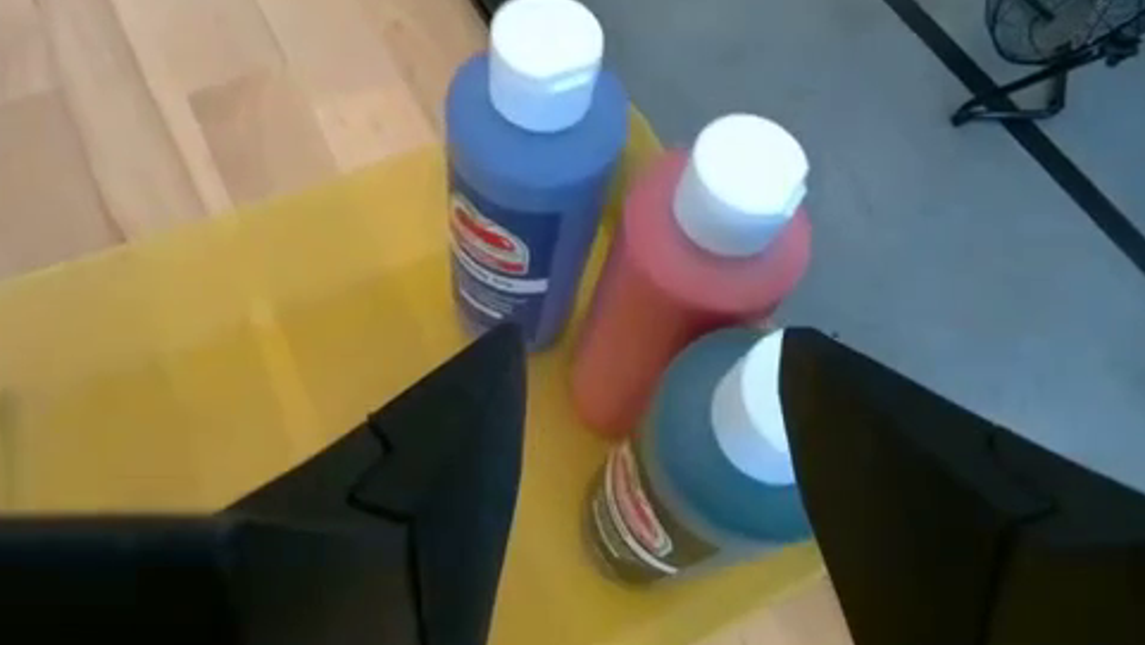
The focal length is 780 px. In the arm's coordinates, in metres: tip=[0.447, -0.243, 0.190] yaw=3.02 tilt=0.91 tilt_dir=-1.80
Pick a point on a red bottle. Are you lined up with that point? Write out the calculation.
Red bottle: pixel (682, 282)
Going straight down, the gripper lands at: (546, 562)
Offset right in the picture ≈ 0.020 m
Offset up in the picture ≈ 0.046 m
Picture right, in the arm's axes = (cos(yaw), sin(yaw)) = (cos(3.02), sin(3.02)) = (-0.993, 0.121)
Picture up, in the arm's axes = (-sin(yaw), cos(yaw)) = (-0.121, -0.993)
Move = offset right × picture right + offset up × picture up = 0.020 × (-0.993, 0.121) + 0.046 × (-0.121, -0.993) = (-0.025, -0.043) m
New position = tip + move = (0.447, -0.243) + (-0.025, -0.043) = (0.422, -0.286) m
Length of the move = √((-0.025)² + (-0.043)²) = 0.050 m
Lined up (within 0.02 m)? 0.050 ≥ 0.02, so no
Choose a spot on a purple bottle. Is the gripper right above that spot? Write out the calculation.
Purple bottle: pixel (529, 184)
Going straight down, the gripper lands at: (546, 562)
Offset right in the picture ≈ -0.018 m
Offset up in the picture ≈ 0.072 m
Picture right, in the arm's axes = (cos(yaw), sin(yaw)) = (cos(3.02), sin(3.02)) = (-0.993, 0.121)
Picture up, in the arm's axes = (-sin(yaw), cos(yaw)) = (-0.121, -0.993)
Move = offset right × picture right + offset up × picture up = -0.018 × (-0.993, 0.121) + 0.072 × (-0.121, -0.993) = (0.009, -0.074) m
New position = tip + move = (0.447, -0.243) + (0.009, -0.074) = (0.456, -0.317) m
Length of the move = √(0.009² + (-0.074)²) = 0.075 m
Lined up (within 0.02 m)? 0.075 ≥ 0.02, so no
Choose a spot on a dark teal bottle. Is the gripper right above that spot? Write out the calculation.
Dark teal bottle: pixel (710, 477)
Going straight down, the gripper lands at: (546, 562)
Offset right in the picture ≈ 0.023 m
Offset up in the picture ≈ -0.001 m
Picture right, in the arm's axes = (cos(yaw), sin(yaw)) = (cos(3.02), sin(3.02)) = (-0.993, 0.121)
Picture up, in the arm's axes = (-sin(yaw), cos(yaw)) = (-0.121, -0.993)
Move = offset right × picture right + offset up × picture up = 0.023 × (-0.993, 0.121) + (-0.001) × (-0.121, -0.993) = (-0.023, 0.004) m
New position = tip + move = (0.447, -0.243) + (-0.023, 0.004) = (0.424, -0.239) m
Length of the move = √((-0.023)² + 0.004²) = 0.023 m
Lined up (within 0.02 m)? 0.023 ≥ 0.02, so no
